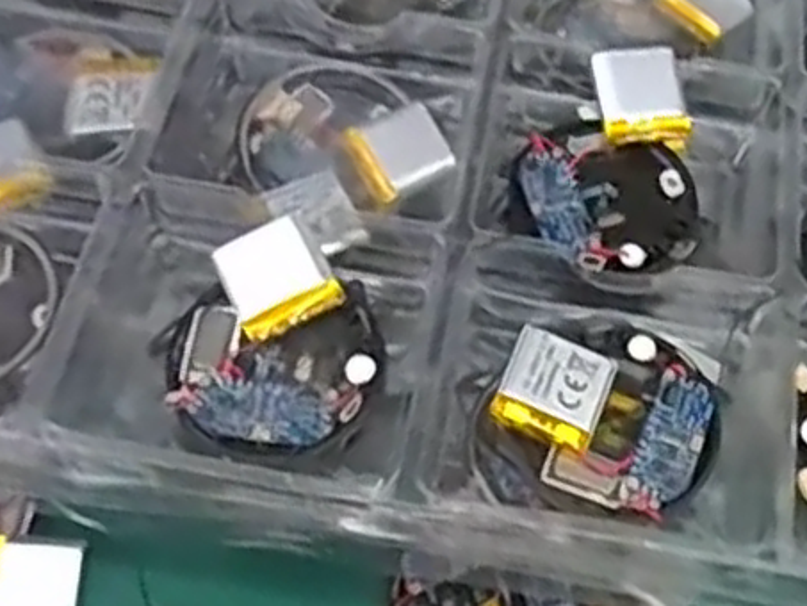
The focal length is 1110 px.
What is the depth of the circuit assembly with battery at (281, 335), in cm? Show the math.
Edge pixels: (284, 215), (284, 455)
Real span ≈ 4.9 cm
Apparent span = 455 - 215 = 240 px
Depth = focal length * real span / apparent span = 1110 * 4.9 / 240 = 22.7 cm
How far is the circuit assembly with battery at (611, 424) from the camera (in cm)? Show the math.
Edge pixels: (473, 427), (720, 425)
Real span ≈ 5.1 cm
Apparent span = sqrt((720 - 473)^2 + (427 - 425)^2) = 247 px
Depth = focal length * real span / apparent span = 1110 * 5.1 / 247 = 22.9 cm
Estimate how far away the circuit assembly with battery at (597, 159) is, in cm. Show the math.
Edge pixels: (601, 50), (601, 272)
Real span ≈ 5.1 cm
Apparent span = 272 - 50 = 222 px
Depth = focal length * real span / apparent span = 1110 * 5.1 / 222 = 25.5 cm
